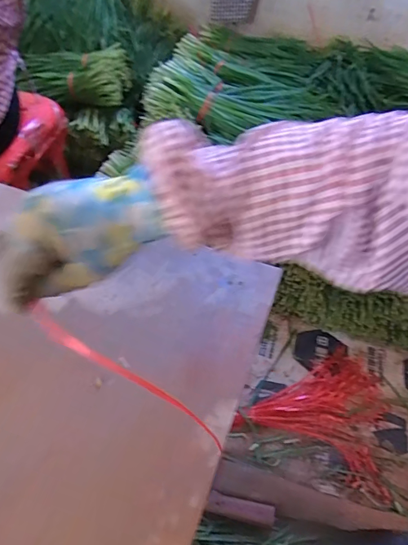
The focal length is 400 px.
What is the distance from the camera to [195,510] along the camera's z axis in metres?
0.340

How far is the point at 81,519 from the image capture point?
334 mm

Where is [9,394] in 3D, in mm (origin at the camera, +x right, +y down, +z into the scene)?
(-189, 118, 392)

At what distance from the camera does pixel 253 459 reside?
0.738m

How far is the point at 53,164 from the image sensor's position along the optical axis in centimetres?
98.2

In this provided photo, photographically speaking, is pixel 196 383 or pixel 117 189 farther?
pixel 196 383

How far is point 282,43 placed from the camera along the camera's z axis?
47.32 inches

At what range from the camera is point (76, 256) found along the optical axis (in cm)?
27.3

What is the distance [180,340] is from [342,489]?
47.8 cm

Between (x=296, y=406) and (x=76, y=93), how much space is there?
91.7 cm

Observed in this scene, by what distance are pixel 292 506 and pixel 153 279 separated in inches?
18.77

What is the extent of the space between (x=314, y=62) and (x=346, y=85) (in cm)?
14.7

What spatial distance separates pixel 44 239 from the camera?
10.37 inches

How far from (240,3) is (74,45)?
519 mm

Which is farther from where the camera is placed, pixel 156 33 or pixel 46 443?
pixel 156 33

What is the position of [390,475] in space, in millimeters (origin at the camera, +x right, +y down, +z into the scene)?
(331, 360, 715)

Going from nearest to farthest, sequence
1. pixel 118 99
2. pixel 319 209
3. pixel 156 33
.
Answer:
1. pixel 319 209
2. pixel 118 99
3. pixel 156 33

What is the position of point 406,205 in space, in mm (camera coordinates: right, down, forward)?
(130, -43, 259)

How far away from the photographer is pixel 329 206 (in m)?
0.274

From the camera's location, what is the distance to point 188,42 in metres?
1.052

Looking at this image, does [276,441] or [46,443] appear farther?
[276,441]

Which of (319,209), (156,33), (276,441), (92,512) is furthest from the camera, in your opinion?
(156,33)

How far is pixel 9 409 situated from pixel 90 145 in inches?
33.10
